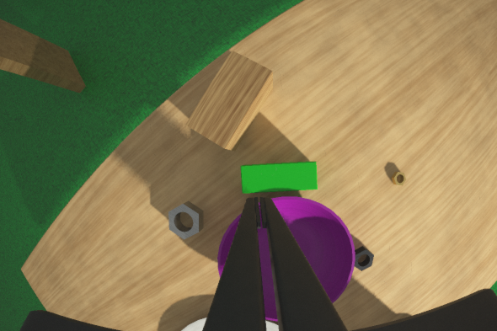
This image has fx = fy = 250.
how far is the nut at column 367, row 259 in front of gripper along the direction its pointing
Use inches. 2.8
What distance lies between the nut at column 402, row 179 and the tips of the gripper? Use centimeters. 22.3
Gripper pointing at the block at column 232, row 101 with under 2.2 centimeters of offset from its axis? no
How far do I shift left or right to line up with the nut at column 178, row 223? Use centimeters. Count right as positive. -9.0
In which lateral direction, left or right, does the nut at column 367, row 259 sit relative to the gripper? right
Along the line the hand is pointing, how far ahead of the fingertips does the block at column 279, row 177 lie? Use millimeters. 95
